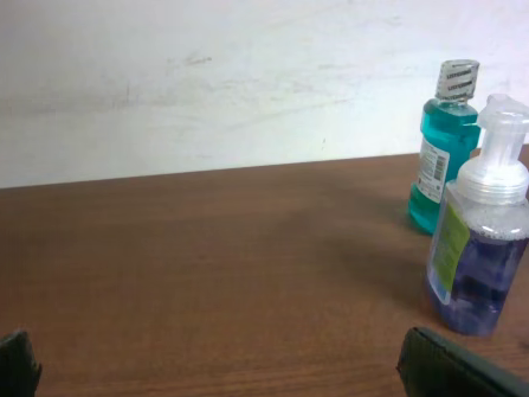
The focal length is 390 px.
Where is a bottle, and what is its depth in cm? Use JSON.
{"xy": [485, 226], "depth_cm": 26.3}
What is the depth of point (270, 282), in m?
0.379
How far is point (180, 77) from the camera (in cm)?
55.9
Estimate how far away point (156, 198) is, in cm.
56.2
